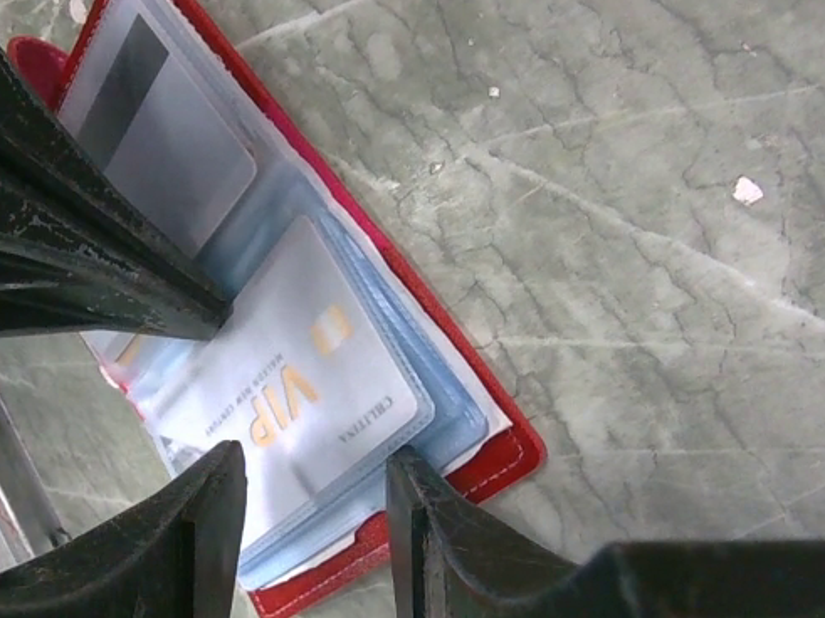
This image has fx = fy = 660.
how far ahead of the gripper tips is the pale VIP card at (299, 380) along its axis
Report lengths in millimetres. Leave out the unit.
17
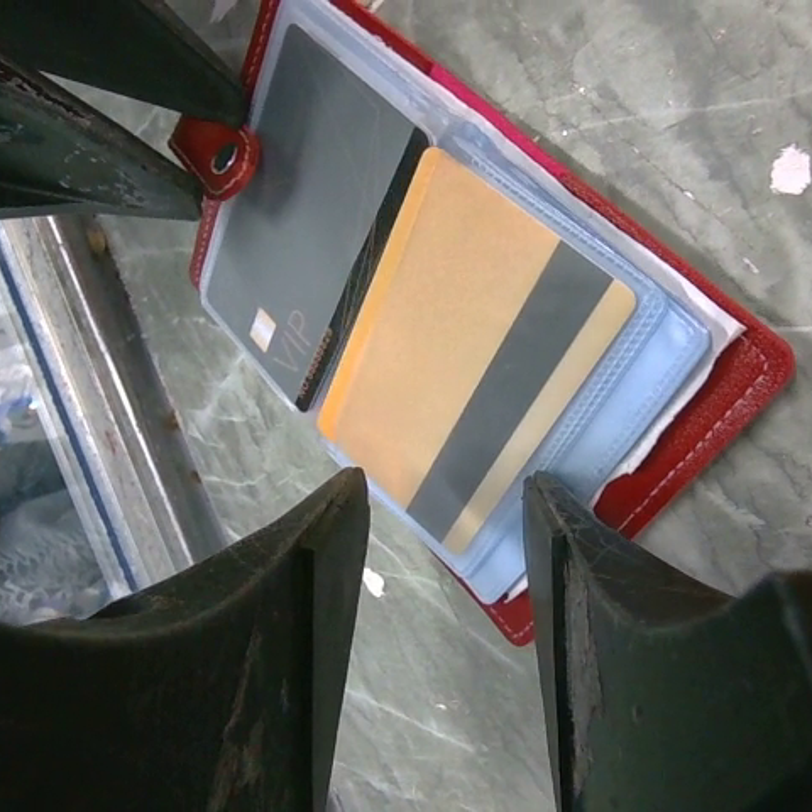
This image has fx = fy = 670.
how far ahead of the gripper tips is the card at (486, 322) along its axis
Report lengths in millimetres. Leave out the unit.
25
